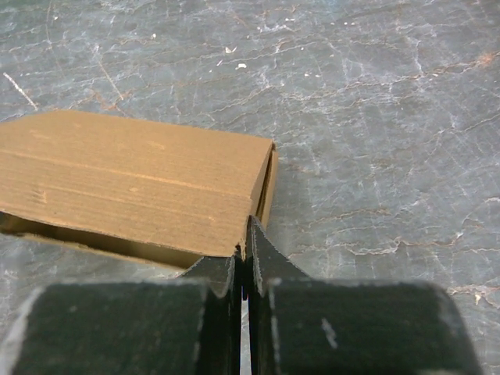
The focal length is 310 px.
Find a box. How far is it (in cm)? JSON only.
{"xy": [141, 191], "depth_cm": 14.3}
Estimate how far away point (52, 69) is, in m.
0.321
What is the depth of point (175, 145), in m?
0.196
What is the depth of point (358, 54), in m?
0.298
